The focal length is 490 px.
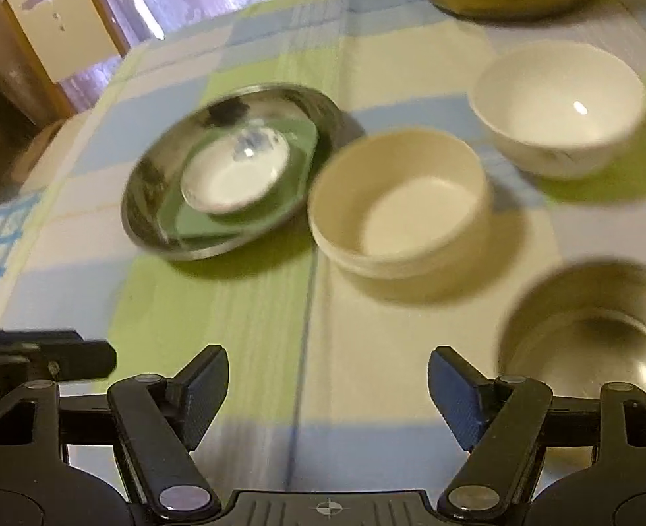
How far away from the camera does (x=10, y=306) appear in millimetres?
461

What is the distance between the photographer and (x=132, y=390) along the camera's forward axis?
8.9 centimetres

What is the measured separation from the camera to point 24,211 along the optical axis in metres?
1.170

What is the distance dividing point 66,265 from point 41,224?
0.374ft

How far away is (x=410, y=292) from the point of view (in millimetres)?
308

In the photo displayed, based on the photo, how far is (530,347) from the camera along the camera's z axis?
0.857 ft

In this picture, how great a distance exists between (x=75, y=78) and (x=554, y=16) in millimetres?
1544

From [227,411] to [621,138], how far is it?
1.007 feet

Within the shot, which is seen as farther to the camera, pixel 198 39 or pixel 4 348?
pixel 198 39

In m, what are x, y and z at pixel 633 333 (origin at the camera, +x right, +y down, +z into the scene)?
(0.179, 0.043, 0.243)

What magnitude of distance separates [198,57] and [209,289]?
434mm

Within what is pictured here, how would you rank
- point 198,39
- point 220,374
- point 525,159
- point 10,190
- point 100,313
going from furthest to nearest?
point 10,190, point 198,39, point 100,313, point 525,159, point 220,374

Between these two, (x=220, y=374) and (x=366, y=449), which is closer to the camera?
(x=220, y=374)

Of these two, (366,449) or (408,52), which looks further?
(408,52)

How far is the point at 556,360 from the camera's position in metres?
0.256

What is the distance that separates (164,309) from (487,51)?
1.297 feet

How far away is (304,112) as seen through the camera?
45.0 cm

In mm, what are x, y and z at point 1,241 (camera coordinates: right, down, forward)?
(-864, -46, 1119)

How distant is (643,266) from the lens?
219 millimetres

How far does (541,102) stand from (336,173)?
16.9 centimetres

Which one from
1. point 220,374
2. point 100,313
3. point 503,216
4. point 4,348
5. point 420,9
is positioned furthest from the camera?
point 420,9

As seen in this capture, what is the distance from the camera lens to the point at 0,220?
1.188m

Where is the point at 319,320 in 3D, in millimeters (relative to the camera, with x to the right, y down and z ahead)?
(-2, 39, 332)
